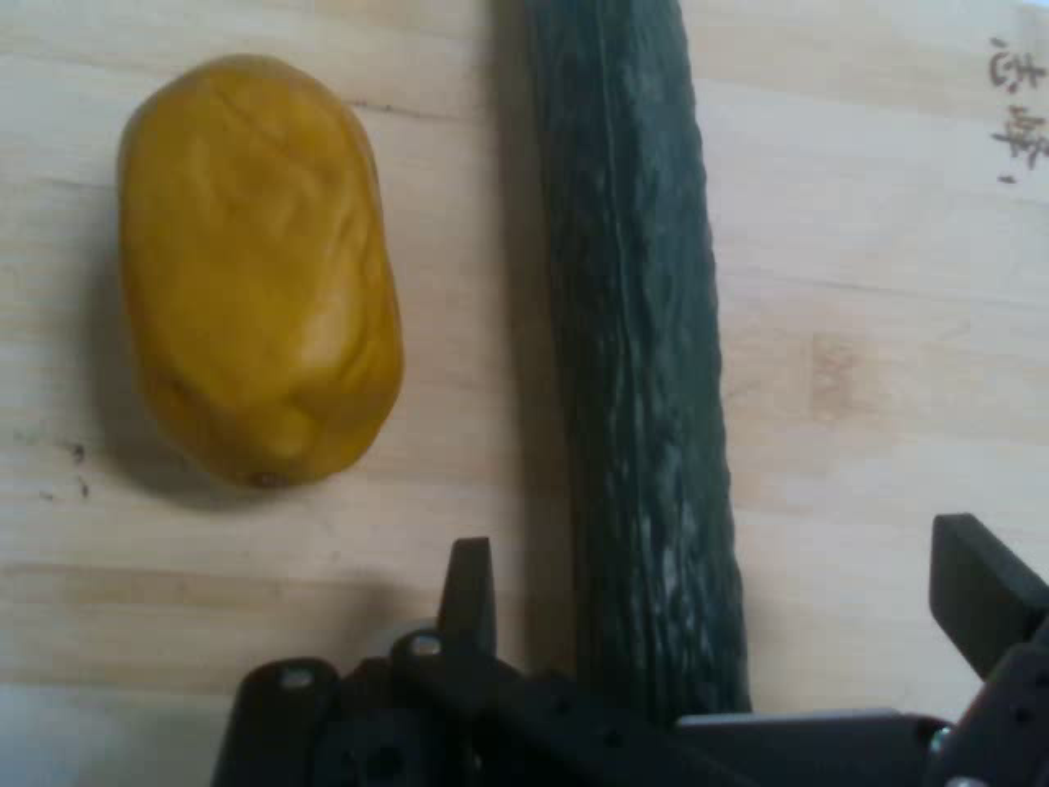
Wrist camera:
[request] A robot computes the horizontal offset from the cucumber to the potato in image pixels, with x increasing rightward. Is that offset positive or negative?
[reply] negative
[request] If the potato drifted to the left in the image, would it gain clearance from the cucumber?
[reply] yes
